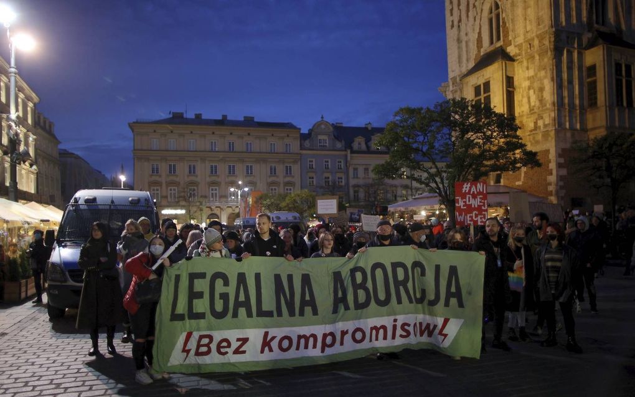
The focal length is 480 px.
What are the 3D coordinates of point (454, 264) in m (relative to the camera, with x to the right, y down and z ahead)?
(1.86, 0.89, 6.46)

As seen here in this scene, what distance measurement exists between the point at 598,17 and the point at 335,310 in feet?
96.9

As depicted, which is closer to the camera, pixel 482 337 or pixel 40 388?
pixel 40 388

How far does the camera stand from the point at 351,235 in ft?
49.9

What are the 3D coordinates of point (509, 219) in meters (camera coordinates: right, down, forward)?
(6.58, 0.70, 16.33)

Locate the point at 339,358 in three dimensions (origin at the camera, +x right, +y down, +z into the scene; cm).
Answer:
(27, 193, 576)

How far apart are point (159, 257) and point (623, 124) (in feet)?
92.6

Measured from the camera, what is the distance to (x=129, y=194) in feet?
35.9

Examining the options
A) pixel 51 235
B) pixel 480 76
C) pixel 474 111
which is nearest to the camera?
pixel 51 235

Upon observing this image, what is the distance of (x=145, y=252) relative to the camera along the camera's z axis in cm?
548

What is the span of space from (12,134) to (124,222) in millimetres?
7793

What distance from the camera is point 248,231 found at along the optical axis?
1103 cm

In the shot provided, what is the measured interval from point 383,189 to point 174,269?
7072cm

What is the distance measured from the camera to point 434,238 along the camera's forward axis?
14047mm

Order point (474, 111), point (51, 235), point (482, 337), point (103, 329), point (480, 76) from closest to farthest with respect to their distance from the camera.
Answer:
point (482, 337) → point (103, 329) → point (51, 235) → point (474, 111) → point (480, 76)

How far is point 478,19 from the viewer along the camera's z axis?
102ft

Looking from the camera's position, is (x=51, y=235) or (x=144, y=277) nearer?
(x=144, y=277)

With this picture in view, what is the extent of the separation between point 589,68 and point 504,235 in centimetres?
2395

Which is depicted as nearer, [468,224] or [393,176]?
[468,224]

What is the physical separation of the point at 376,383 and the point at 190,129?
2830 inches

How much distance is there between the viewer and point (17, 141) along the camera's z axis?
15188 millimetres

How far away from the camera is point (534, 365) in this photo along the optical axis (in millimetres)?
5809

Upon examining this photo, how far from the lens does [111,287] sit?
6859mm
